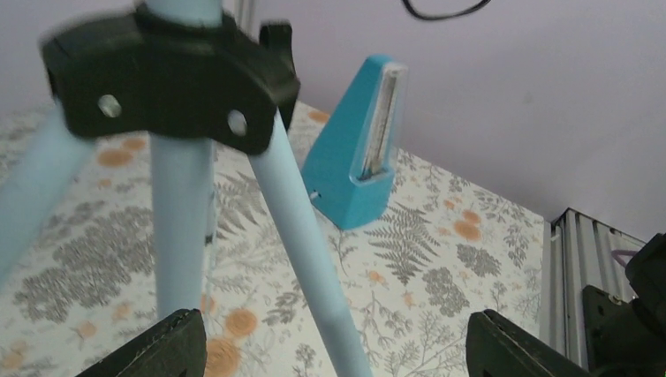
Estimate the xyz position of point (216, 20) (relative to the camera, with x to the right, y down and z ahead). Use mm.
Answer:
(-33, -48, 109)

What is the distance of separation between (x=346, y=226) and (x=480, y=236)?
20.7 centimetres

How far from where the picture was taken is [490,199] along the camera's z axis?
64.3 cm

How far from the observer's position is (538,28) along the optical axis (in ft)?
1.94

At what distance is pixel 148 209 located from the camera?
1.395ft

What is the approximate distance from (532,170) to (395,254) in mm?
365

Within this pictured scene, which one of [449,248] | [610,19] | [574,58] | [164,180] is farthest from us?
[574,58]

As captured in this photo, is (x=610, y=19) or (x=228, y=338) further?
(x=610, y=19)

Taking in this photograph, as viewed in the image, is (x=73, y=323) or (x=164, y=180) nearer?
(x=164, y=180)

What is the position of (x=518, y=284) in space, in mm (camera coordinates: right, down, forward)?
(235, 122, 484)

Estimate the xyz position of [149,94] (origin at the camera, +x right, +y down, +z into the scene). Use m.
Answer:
(-0.051, -0.026, 0.106)

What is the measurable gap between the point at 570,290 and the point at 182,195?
547 mm

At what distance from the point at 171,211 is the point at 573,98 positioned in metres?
0.67

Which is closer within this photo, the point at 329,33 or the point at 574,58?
the point at 574,58

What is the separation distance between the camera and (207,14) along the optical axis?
0.345ft

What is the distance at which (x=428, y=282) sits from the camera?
44.6 cm

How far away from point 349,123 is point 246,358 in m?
0.27

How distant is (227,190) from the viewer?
1.603 ft

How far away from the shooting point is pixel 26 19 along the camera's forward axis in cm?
46.8

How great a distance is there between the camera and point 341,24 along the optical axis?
0.72m

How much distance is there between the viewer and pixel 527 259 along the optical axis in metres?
0.53

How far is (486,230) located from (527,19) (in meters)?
0.33

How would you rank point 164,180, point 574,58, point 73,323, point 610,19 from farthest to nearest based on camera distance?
point 574,58
point 610,19
point 73,323
point 164,180
